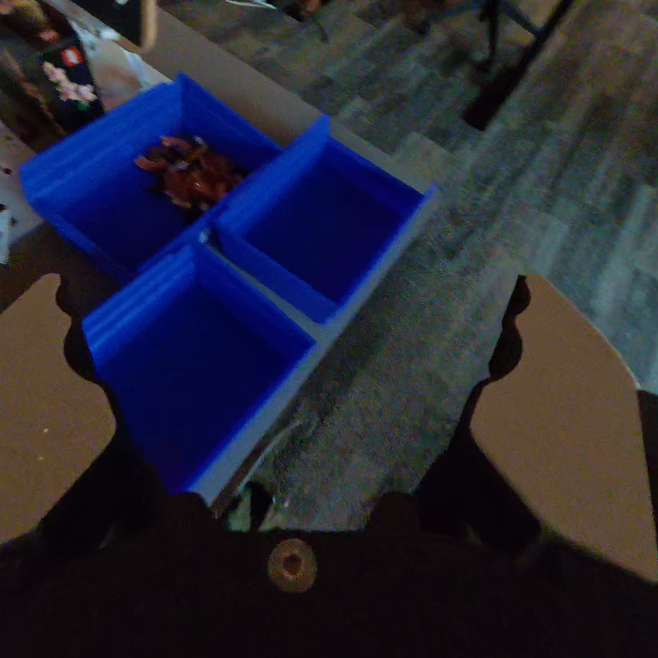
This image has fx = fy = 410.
the depth at pixel x=576, y=610?
[A] 0.054 metres
[B] 0.223 metres
[C] 0.110 metres
[D] 0.451 metres
[A] 0.054 metres
How far is pixel x=576, y=610 to pixel x=164, y=129?
[A] 0.738 metres
[B] 1.186 metres
[A] 0.738 metres
Quick sanity check: pixel x=464, y=530 more than 0.3 metres out from the camera?
[A] Yes
[B] No
[B] No
Compare the depth of pixel x=599, y=53 and pixel x=164, y=129; which is closer to the camera?
[A] pixel x=599, y=53
[B] pixel x=164, y=129
[B] pixel x=164, y=129
How far off is pixel x=13, y=437 from whoever took this picture?
[A] 0.066 metres
[B] 0.132 metres
[C] 0.528 metres
[D] 0.265 metres
[A] 0.066 metres
Quick one: depth of pixel x=450, y=336?
[A] 3.094 metres
[B] 1.429 metres
[B] 1.429 metres
Is pixel x=526, y=115 less than 3 metres out from the lens?
[A] No
[B] Yes
[B] Yes
What's the distance between pixel x=526, y=115 and pixel x=450, y=336?
[A] 1.944 metres
[B] 0.858 metres
[C] 1.292 metres
[C] 1.292 metres
